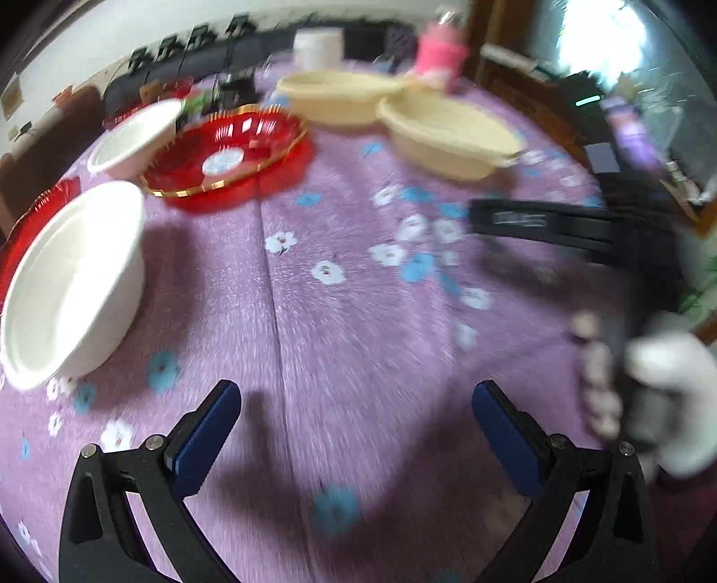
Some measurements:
The red plate at x=233, y=153 vs the surface at x=482, y=461: is the first one farther from the camera?
yes
Compute the depth of the surface at x=429, y=473 in camera coordinates. Round it.
Estimated at 11 centimetres.
distance from camera to the surface at x=362, y=459? Round it.
Roughly 12 centimetres.
What is the Euclidean distance between the surface at x=362, y=459 and the red plate at x=233, y=153? Round it.
Straight line: 29 centimetres.
For this image, determine the depth of the surface at x=534, y=363. Round it.
Roughly 15 centimetres from the viewpoint.
Tell me the distance from the camera to the surface at x=275, y=353. Round it.
About 14 centimetres from the camera.
